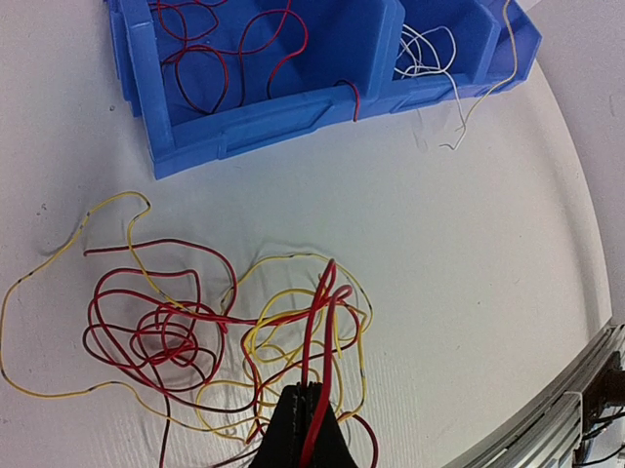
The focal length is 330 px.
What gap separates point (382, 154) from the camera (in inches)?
10.99

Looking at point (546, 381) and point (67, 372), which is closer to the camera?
point (67, 372)

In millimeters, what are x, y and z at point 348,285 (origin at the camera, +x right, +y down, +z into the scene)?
(31, 40, 230)

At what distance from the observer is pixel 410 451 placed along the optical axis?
0.729 ft

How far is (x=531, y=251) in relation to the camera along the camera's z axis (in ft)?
1.13

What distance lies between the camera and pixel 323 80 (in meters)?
0.24

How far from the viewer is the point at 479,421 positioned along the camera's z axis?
25.6 centimetres

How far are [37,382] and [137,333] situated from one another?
7.7 cm

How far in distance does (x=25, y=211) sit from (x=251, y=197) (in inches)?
6.17

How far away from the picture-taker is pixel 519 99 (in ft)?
1.42

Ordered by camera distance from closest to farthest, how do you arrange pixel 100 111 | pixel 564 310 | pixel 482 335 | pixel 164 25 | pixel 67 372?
pixel 67 372, pixel 100 111, pixel 164 25, pixel 482 335, pixel 564 310

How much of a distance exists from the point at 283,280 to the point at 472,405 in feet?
0.72

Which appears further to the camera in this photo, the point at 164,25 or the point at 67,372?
the point at 164,25

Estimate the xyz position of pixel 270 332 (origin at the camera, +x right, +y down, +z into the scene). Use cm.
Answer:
(-2.1, 6.7, 20.7)

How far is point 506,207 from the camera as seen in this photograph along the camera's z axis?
1.112ft

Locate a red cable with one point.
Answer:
(308, 337)

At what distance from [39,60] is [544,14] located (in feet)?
3.02

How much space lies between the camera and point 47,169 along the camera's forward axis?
0.569 ft
